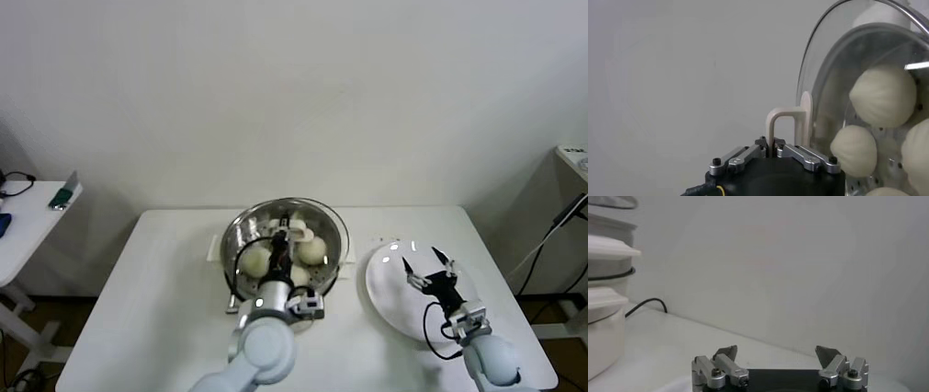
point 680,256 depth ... 0.58 m.
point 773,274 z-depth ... 0.51 m.
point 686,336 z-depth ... 0.49 m.
